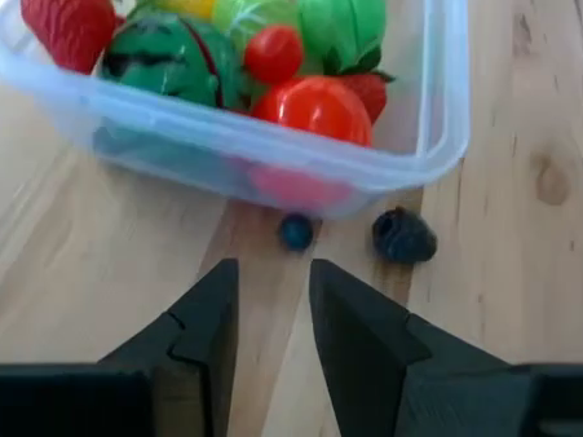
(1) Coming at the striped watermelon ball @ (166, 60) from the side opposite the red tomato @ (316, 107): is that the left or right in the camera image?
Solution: left
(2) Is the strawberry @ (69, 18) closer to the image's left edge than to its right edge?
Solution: yes
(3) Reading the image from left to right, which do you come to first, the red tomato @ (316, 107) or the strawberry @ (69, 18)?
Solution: the strawberry
